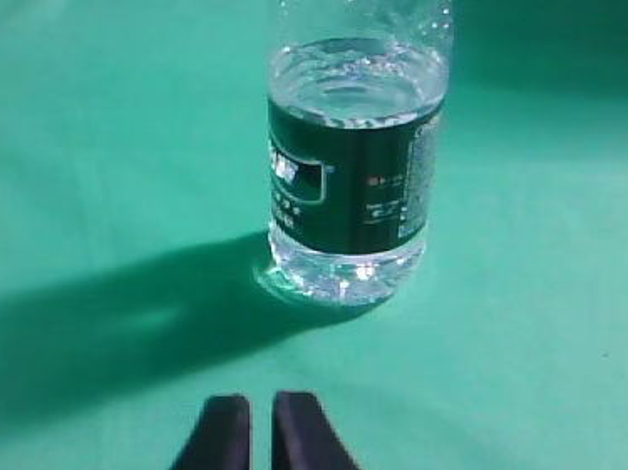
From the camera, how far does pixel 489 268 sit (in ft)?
1.05

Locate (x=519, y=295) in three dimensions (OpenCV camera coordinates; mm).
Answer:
(76, 22, 310)

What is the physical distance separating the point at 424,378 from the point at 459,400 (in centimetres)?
1.4

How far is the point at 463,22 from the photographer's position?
49.7cm

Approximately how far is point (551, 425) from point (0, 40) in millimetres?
372

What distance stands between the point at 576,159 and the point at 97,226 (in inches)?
8.45

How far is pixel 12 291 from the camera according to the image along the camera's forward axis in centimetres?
30.8

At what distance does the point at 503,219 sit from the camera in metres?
0.34

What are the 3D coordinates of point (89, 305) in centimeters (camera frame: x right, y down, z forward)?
(-8.4, 2.6, 30.3)

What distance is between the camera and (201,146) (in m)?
0.39

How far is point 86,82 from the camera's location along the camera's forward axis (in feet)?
1.43

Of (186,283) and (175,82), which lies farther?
(175,82)

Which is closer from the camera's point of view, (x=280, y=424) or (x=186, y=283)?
(x=280, y=424)

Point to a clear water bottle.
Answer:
(359, 116)

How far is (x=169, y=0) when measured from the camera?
51.7 centimetres

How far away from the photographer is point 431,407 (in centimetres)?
26.6

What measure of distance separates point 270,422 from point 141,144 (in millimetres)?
300

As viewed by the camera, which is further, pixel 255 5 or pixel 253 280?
pixel 255 5
